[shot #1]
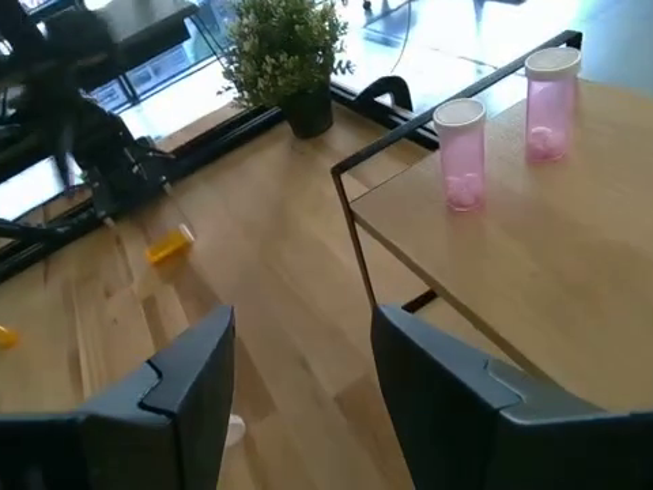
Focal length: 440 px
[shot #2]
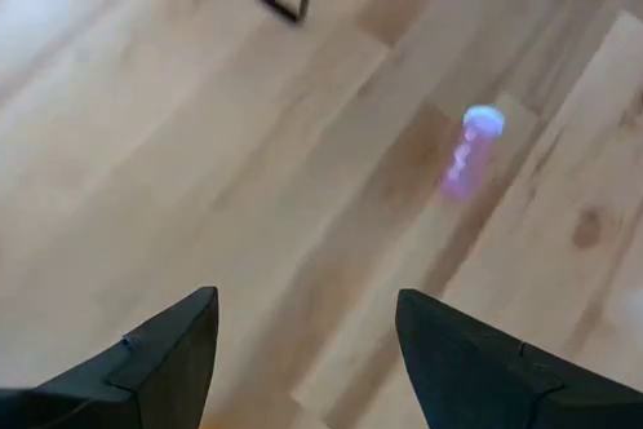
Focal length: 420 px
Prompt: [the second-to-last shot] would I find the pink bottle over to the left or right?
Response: right

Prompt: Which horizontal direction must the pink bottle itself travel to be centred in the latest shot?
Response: left

